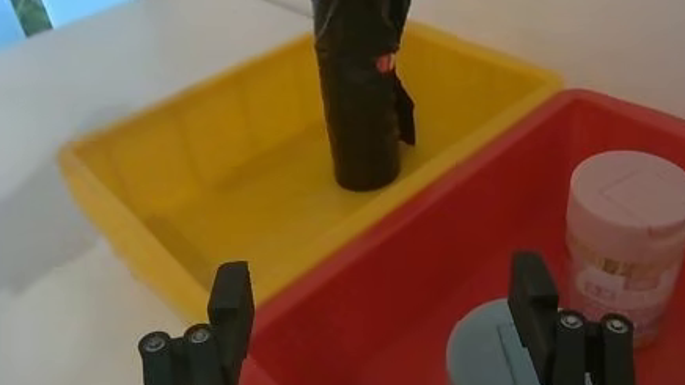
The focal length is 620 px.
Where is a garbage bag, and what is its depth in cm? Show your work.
Location: (357, 82)
Endpoints: (316, 57), (398, 51)
Span in pixels = √((398 - 316)² + (57 - 51)²) = 82 px
Physical span ≈ 4.4 cm
Depth = focal length × physical span / span in pixels = 620 × 4.4 / 82 = 33.3 cm
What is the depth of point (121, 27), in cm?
63.2
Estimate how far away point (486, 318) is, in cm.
20.4
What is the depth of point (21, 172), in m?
0.439
